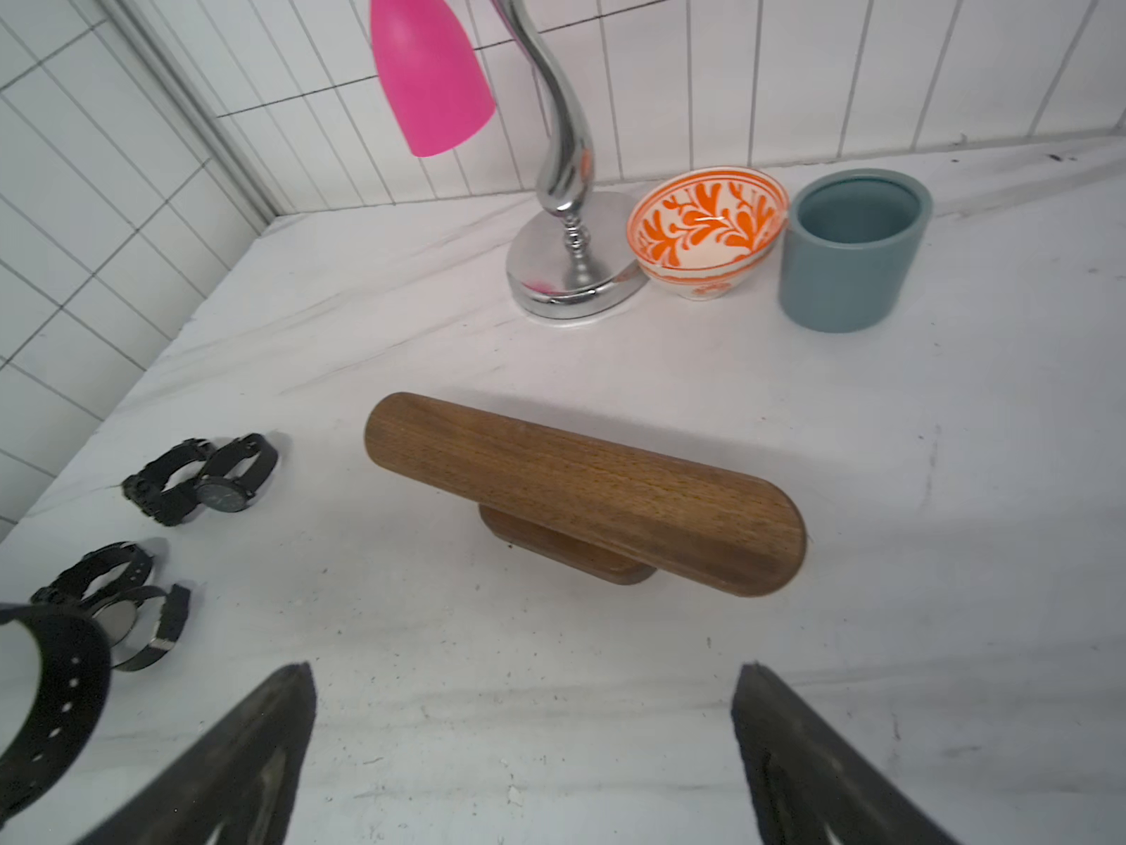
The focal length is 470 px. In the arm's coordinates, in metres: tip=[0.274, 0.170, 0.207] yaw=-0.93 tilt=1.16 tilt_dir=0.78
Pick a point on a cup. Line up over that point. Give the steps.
Cup: pixel (859, 215)
Spot straight below the gripper: (640, 774)
Offset right in the image: about 0.195 m
Offset up in the image: about 0.284 m
Image right, in the arm's axes = (cos(yaw), sin(yaw)) = (cos(-0.93), sin(-0.93)) = (0.598, -0.802)
Image up, in the arm's axes = (-sin(yaw), cos(yaw)) = (0.802, 0.598)
Move = offset right * image right + offset up * image up = 0.195 * (0.598, -0.802) + 0.284 * (0.802, 0.598) = (0.344, 0.013) m
Target = tip + move = (0.274, 0.170) + (0.344, 0.013) = (0.618, 0.183) m
Length of the move = sqrt(0.344^2 + 0.013^2) = 0.344 m
Lined up before moving (within 0.02 m)? 0.344 >= 0.02, so no
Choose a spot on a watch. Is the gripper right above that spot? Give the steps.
Watch: pixel (226, 491)
Spot straight below the gripper: (640, 774)
Offset right in the image: about -0.326 m
Offset up in the image: about 0.192 m
Image right, in the arm's axes = (cos(yaw), sin(yaw)) = (cos(-0.93), sin(-0.93)) = (0.598, -0.802)
Image up, in the arm's axes = (-sin(yaw), cos(yaw)) = (0.802, 0.598)
Move = offset right * image right + offset up * image up = -0.326 * (0.598, -0.802) + 0.192 * (0.802, 0.598) = (-0.041, 0.376) m
Target = tip + move = (0.274, 0.170) + (-0.041, 0.376) = (0.233, 0.546) m
Length of the move = sqrt((-0.041)^2 + 0.376^2) = 0.378 m
Lined up (within 0.02 m)? 0.378 >= 0.02, so no
